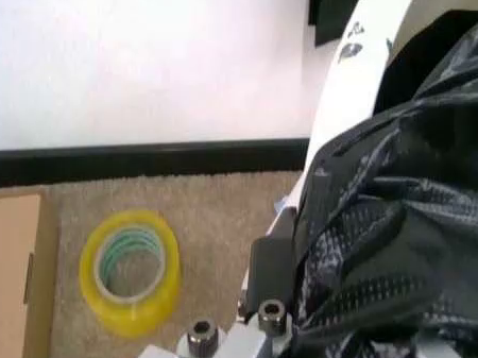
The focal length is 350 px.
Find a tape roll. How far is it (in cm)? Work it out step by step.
Position in the image: (136, 229)
Edge pixels: (80, 274), (180, 274)
Apparent size = 180 - 80 = 100 px
Actual size ≈ 12.2 cm
Depth = focal length * actual size / apparent size = 350 * 12.2 / 100 = 42.7 cm
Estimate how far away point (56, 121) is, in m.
0.46
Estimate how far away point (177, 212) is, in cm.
53.0
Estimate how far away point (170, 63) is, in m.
0.43
